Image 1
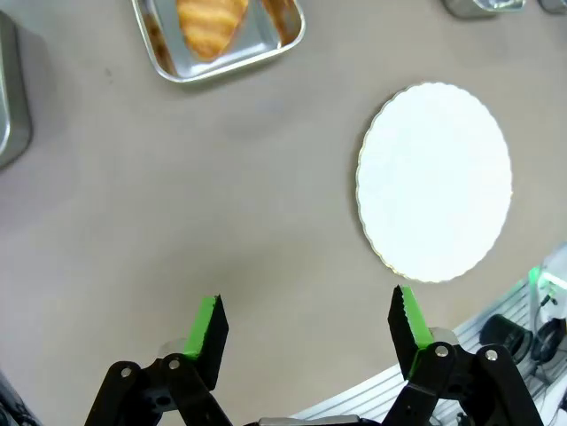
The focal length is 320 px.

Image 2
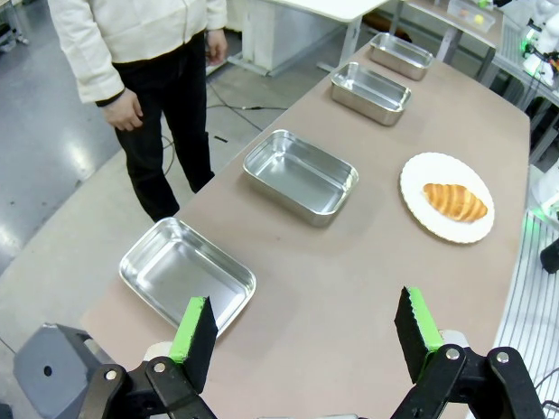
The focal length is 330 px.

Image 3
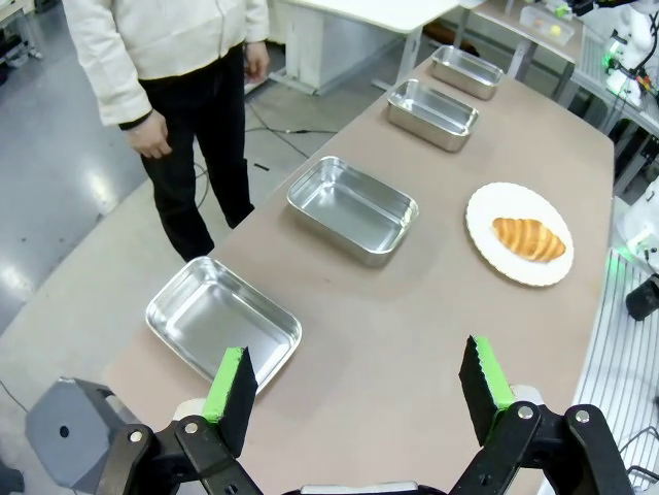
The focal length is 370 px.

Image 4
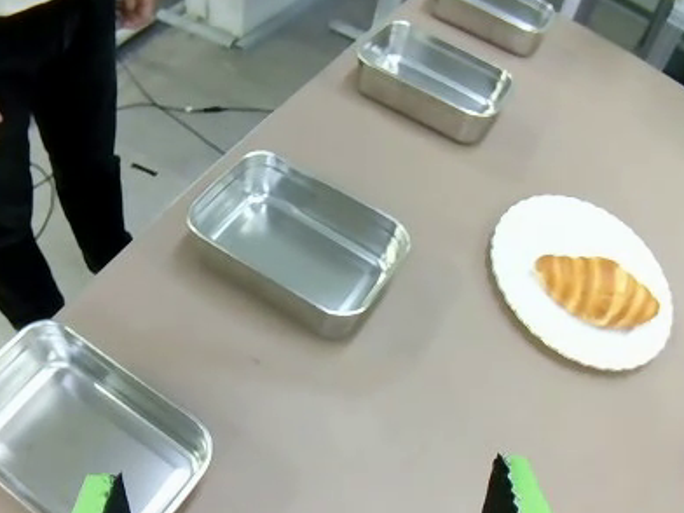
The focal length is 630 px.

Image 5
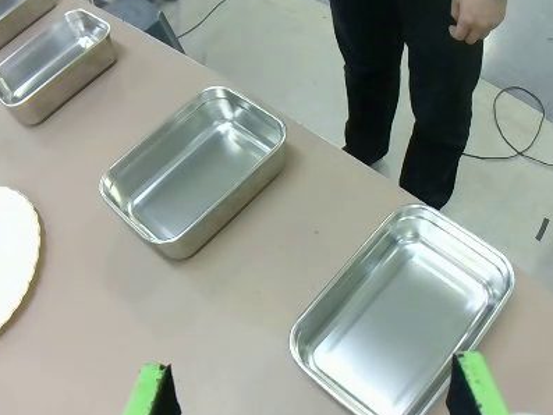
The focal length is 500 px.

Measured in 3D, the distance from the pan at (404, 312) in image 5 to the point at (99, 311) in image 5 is 0.31 m.
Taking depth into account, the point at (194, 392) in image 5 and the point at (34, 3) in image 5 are 0.73 m apart.
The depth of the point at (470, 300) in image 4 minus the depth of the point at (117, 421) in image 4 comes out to 0.15 m.
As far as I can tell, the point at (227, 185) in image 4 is 0.59 m from the camera.
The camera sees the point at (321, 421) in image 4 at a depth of 0.51 m.
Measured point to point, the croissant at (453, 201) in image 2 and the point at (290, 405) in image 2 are 0.46 m apart.
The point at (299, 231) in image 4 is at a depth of 0.63 m.
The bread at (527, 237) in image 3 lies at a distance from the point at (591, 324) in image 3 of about 0.20 m.
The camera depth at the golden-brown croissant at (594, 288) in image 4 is 0.61 m.
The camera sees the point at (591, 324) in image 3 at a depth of 0.54 m.
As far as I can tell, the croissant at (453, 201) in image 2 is 0.57 m from the camera.
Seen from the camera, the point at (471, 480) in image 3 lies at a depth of 0.07 m.
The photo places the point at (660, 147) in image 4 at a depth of 0.86 m.
